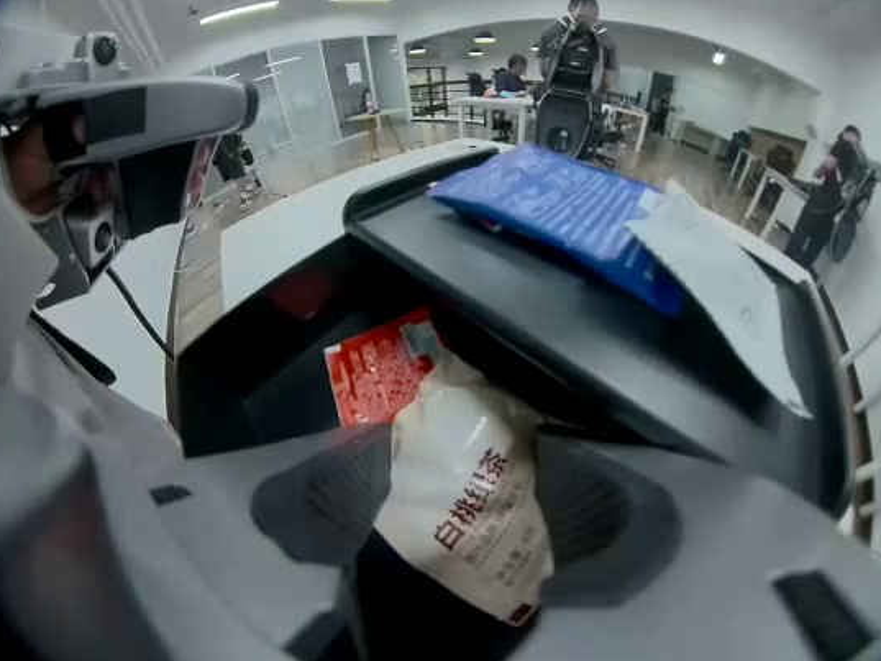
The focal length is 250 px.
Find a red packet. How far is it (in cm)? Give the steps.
Position in the image: (379, 366)
Edges: (333, 393), (444, 347)
Apparent size = sqrt((444 - 333)**2 + (393 - 347)**2) = 120 px
Actual size ~ 6.7 cm
Depth = focal length * actual size / apparent size = 250 * 6.7 / 120 = 14.0 cm
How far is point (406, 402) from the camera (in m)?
0.117
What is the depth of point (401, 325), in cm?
14.8
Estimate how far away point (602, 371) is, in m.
0.062
